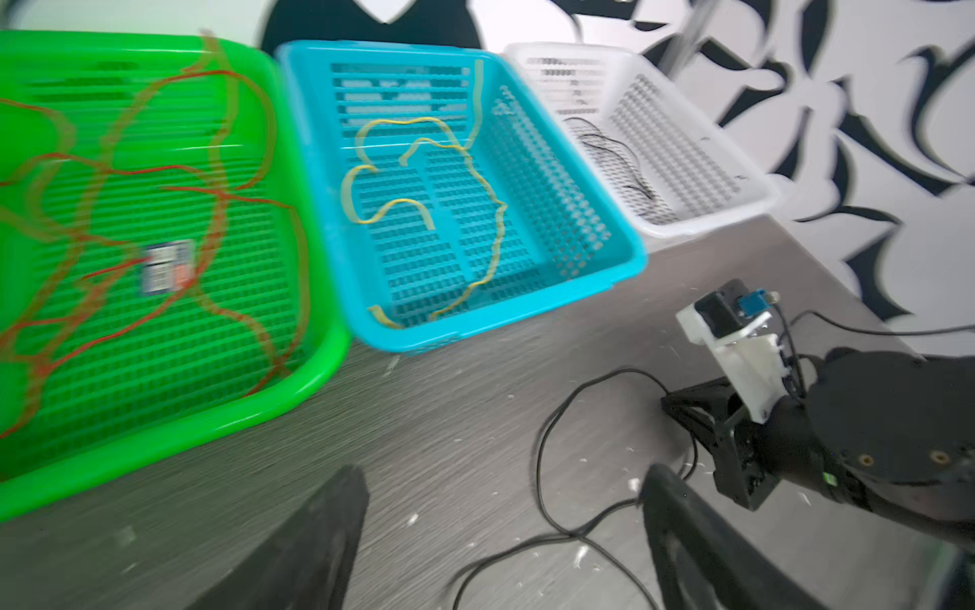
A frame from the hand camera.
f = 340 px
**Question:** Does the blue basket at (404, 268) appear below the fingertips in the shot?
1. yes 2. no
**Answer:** 2

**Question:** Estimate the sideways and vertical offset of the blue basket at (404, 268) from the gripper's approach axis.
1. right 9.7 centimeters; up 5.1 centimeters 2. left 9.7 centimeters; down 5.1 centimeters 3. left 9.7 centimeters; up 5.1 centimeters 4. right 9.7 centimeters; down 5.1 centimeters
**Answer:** 2

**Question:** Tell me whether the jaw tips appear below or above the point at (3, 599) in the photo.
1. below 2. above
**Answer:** 2

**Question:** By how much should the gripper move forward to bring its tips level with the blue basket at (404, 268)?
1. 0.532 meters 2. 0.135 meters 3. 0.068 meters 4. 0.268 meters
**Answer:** 4

